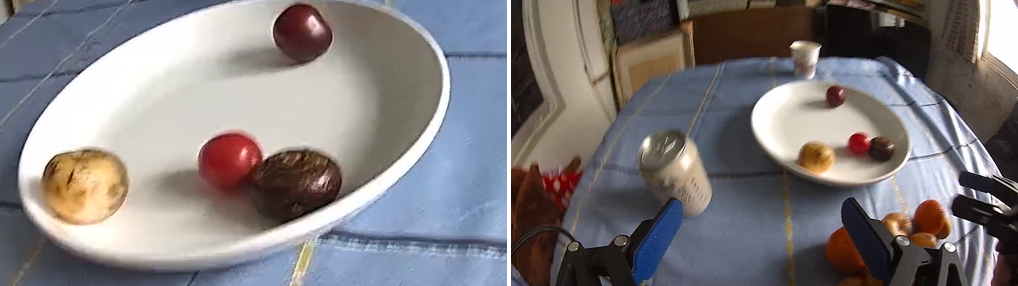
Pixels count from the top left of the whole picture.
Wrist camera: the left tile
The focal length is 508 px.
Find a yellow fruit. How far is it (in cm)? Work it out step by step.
Pixel: (84, 184)
Edge pixels: (41, 186), (128, 186)
Apparent size = 128 - 41 = 87 px
Real size: about 4.6 cm
Distance = focal length * real size / apparent size = 508 * 4.6 / 87 = 26.9 cm
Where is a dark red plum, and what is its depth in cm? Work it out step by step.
Pixel: (302, 32)
Edge pixels: (283, 9), (319, 57)
Apparent size = sqrt((319 - 283)^2 + (57 - 9)^2) = 60 px
Real size: about 4.1 cm
Distance = focal length * real size / apparent size = 508 * 4.1 / 60 = 34.7 cm
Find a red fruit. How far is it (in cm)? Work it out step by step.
Pixel: (228, 160)
Edge pixels: (206, 182), (251, 137)
Apparent size = sqrt((251 - 206)^2 + (182 - 137)^2) = 64 px
Real size: about 3.1 cm
Distance = focal length * real size / apparent size = 508 * 3.1 / 64 = 24.6 cm
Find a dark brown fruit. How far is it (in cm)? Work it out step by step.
Pixel: (296, 183)
Edge pixels: (256, 198), (337, 163)
Apparent size = sqrt((337 - 256)^2 + (198 - 163)^2) = 88 px
Real size: about 4.0 cm
Distance = focal length * real size / apparent size = 508 * 4.0 / 88 = 23.1 cm
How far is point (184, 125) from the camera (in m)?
0.328
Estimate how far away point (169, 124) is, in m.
0.335
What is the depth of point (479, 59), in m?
0.295
